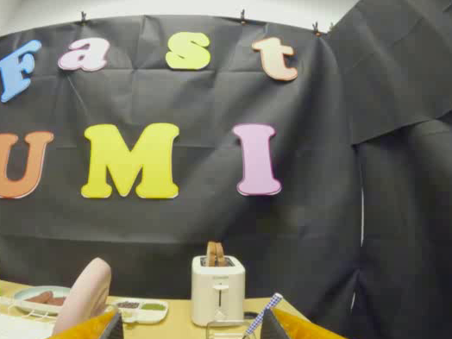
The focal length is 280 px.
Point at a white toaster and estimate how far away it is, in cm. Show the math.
Location: (216, 281)
Edges: (191, 290), (244, 290)
Size in pixels = 244 − 191 = 53 px
True size ≈ 12.0 cm
Depth = focal length × true size ÷ size in pixels = 280 × 12.0 ÷ 53 = 63.4 cm
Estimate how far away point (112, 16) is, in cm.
101.7
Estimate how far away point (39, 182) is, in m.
0.911
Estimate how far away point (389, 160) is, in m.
0.792
